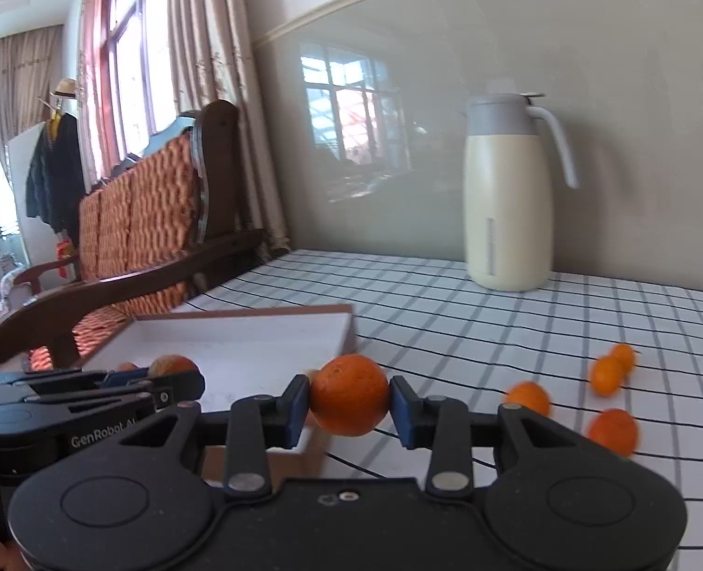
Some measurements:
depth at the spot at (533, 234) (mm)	419
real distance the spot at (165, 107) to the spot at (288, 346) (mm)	1417
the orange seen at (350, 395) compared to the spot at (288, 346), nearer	orange seen at (350, 395)
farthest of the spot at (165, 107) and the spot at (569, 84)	spot at (165, 107)
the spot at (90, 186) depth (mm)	1606
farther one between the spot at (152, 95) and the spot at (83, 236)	spot at (83, 236)
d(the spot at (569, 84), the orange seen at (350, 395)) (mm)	569
